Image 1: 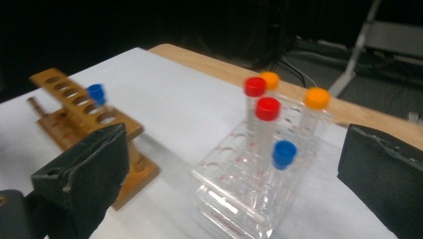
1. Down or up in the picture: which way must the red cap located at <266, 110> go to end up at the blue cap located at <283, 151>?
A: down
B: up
A
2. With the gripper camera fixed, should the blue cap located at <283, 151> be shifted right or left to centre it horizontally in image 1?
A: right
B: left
B
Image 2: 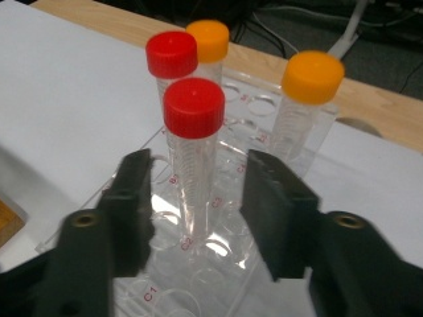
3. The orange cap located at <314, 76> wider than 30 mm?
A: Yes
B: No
B
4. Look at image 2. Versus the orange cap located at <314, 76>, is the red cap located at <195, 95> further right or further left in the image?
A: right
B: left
B
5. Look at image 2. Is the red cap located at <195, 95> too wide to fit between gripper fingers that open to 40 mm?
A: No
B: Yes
A
